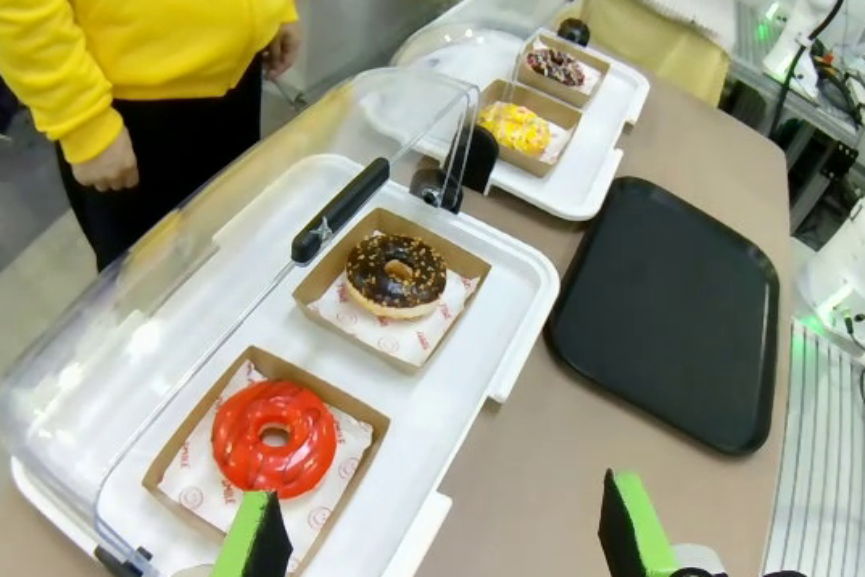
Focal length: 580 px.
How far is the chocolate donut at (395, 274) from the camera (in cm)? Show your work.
Actual size ≈ 8.9 cm
Edge pixels: (347, 273), (445, 280)
Size in the image = √((445 − 347)² + (280 − 273)²) = 98 px
Depth = focal length × actual size ÷ size in the image = 580 × 8.9 ÷ 98 = 52.7 cm
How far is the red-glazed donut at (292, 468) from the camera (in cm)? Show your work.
Actual size ≈ 8.9 cm
Edge pixels: (215, 423), (334, 452)
Size in the image = √((334 − 215)² + (452 − 423)²) = 122 px
Depth = focal length × actual size ÷ size in the image = 580 × 8.9 ÷ 122 = 42.3 cm
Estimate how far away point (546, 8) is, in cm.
60.4
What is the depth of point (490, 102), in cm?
74.1
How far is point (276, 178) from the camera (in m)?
0.359
